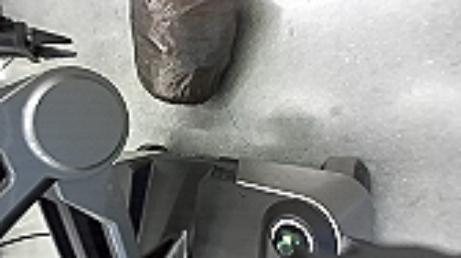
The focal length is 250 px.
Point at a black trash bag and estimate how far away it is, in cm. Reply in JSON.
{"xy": [185, 28], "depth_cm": 53.7}
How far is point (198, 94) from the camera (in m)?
0.63
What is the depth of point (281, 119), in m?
0.61
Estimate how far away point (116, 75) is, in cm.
103.8
